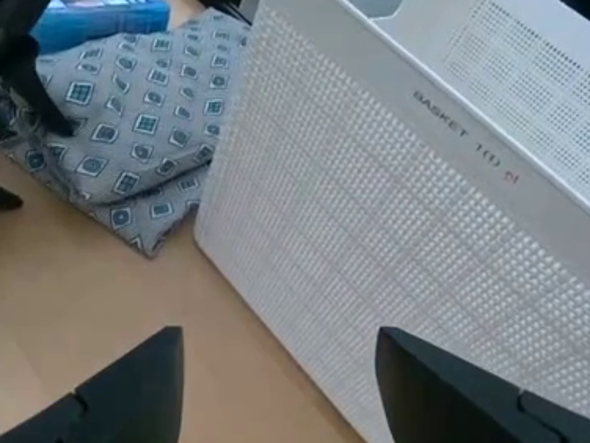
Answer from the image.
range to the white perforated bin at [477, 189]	0.216 meters.
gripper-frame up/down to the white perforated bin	0.010 meters up.
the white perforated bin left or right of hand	Right.
